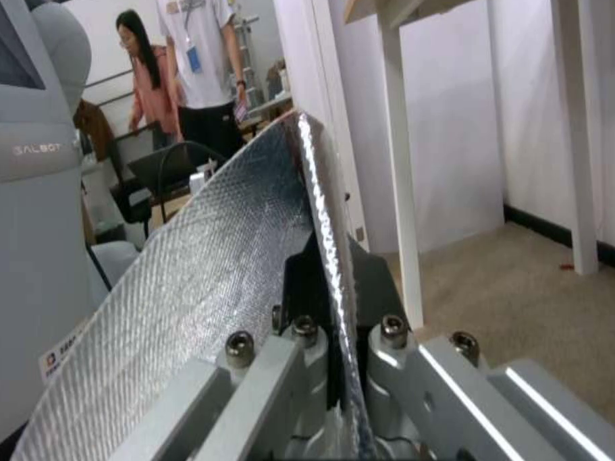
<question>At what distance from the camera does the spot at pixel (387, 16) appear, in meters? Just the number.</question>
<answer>0.812</answer>
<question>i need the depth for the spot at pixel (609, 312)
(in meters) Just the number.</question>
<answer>0.861</answer>
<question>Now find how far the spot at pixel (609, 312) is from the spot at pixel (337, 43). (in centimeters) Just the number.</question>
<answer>104.5</answer>
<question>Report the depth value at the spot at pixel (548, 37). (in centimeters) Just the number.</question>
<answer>106.5</answer>
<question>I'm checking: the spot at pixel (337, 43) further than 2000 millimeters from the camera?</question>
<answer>no</answer>
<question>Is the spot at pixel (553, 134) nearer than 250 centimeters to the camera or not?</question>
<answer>yes</answer>
